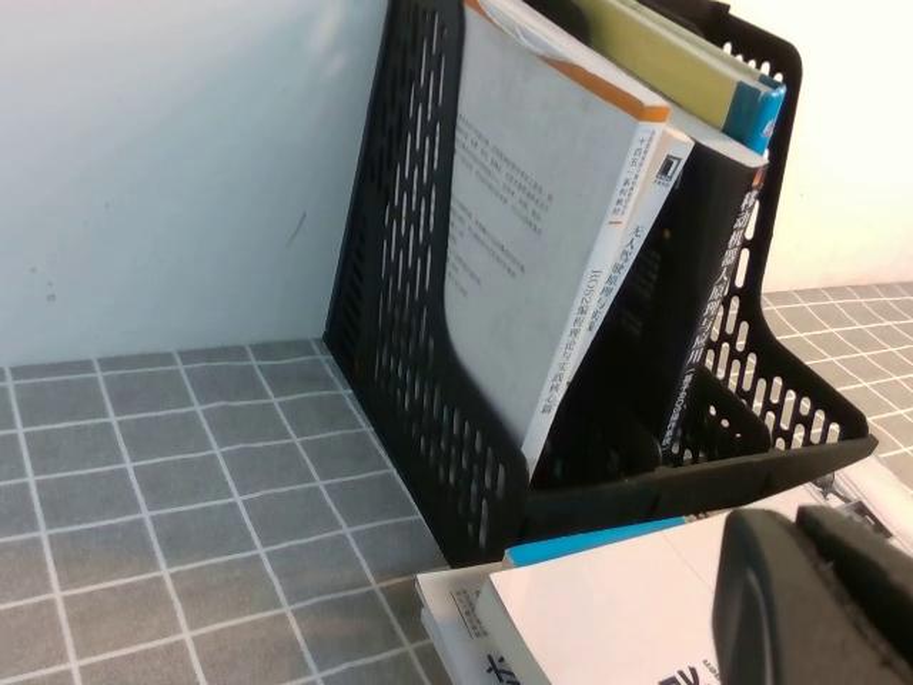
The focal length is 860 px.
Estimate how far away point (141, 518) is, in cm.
46.1
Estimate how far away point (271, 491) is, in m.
0.50
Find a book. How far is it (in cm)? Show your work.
Location: (559, 129)
Endpoints: (539, 455), (567, 34)
Size in pixels = √((567 - 539)² + (455 - 34)²) = 422 px
Real size ≈ 20.0 cm
Distance from the camera = focal length × real size / size in pixels = 860 × 20.0 / 422 = 40.8 cm
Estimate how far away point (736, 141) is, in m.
0.42
